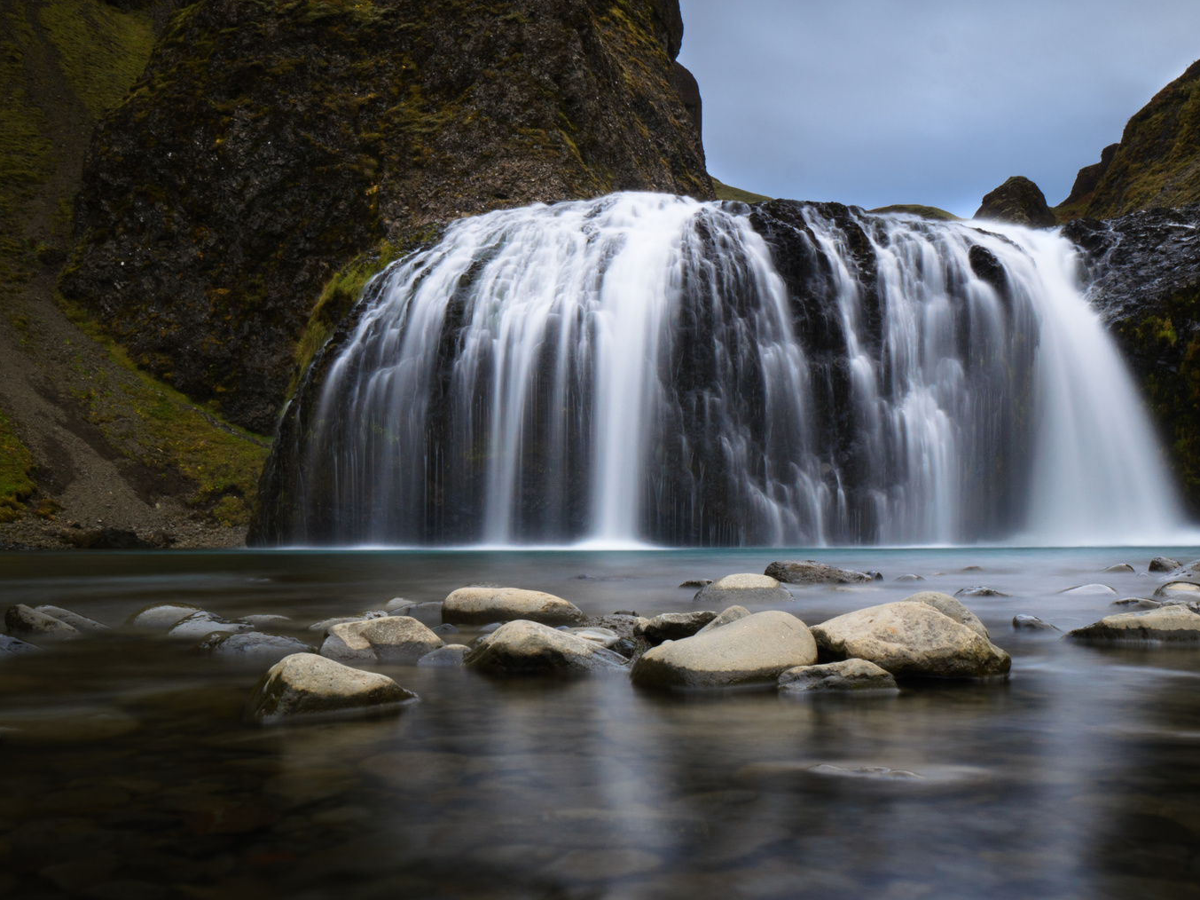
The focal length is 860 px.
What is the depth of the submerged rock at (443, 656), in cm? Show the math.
Edges: (417, 663), (470, 650)
Actual span: about 31.8 cm
Apparent span = sqrt((470 - 417)^2 + (663 - 650)^2) = 55 px
Distance from the camera = focal length * actual span / apparent span = 860 * 31.8 / 55 = 497.2 cm
